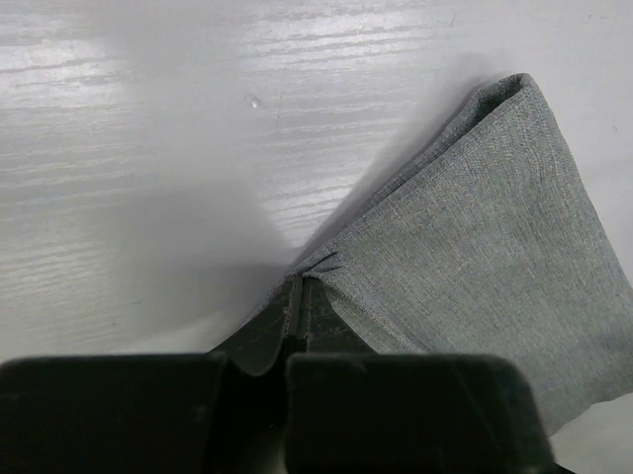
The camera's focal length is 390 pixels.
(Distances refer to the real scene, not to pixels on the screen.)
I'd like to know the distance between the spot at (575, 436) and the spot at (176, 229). roughly 13.5 in
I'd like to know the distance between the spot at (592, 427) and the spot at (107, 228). roughly 14.6 in
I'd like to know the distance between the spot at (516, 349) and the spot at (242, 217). roughly 7.2 in
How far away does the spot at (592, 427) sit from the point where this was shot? Approximately 12.0 in.
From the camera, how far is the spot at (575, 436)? 11.9 in.
